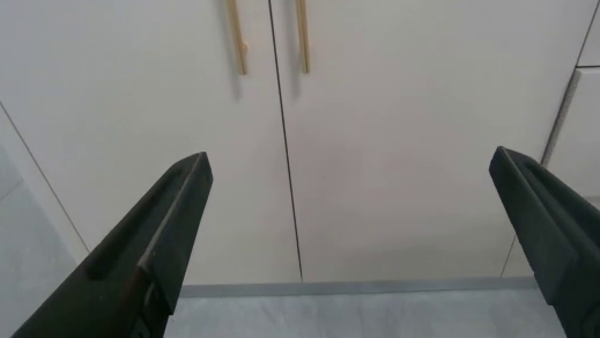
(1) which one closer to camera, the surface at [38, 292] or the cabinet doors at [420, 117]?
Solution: the cabinet doors at [420, 117]
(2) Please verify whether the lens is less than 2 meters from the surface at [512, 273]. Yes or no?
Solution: yes
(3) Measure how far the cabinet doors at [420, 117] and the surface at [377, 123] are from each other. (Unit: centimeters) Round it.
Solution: 6 centimeters
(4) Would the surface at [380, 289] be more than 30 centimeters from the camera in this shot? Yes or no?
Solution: yes
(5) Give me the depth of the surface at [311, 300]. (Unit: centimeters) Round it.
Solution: 82 centimeters
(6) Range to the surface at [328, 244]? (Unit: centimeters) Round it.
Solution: 69 centimeters
